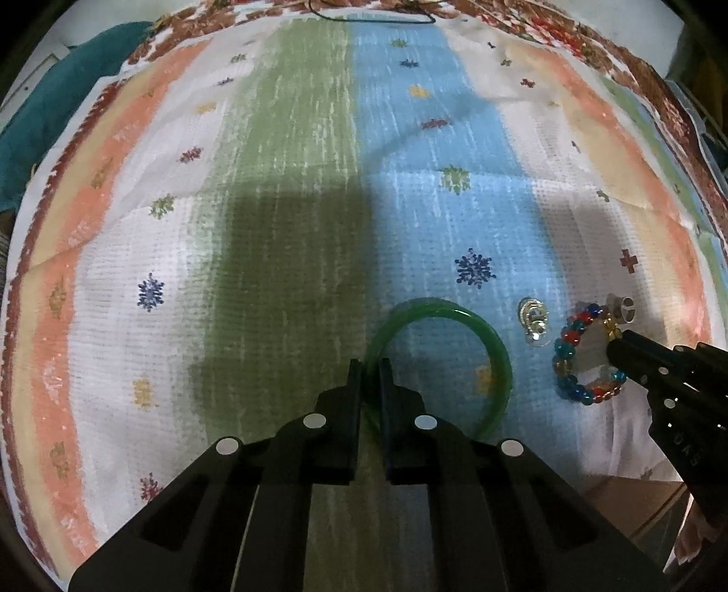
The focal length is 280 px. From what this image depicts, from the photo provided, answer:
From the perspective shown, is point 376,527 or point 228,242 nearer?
point 376,527

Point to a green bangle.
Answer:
[455,313]

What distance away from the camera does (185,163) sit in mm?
159

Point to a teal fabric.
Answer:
(41, 119)

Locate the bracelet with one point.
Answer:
(564, 337)

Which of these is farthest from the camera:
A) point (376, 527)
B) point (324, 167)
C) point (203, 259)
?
point (324, 167)

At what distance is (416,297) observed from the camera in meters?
0.137

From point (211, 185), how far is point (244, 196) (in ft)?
0.099

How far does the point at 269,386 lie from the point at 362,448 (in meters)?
0.051

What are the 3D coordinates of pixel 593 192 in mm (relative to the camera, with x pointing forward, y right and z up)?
(162, 184, 88)

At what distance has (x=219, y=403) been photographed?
11.4cm

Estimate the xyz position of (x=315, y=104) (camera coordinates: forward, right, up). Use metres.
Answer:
(0.179, -0.042, 0.155)

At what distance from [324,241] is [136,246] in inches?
5.17

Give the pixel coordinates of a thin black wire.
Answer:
(377, 18)

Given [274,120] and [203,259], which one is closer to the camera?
[203,259]

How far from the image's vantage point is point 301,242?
0.471 feet

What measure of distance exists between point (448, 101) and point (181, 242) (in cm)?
23.1

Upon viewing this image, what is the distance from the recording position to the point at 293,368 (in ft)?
0.405

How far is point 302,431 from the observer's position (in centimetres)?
7.0

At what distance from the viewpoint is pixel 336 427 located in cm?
7.4

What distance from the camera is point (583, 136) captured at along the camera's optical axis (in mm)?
188
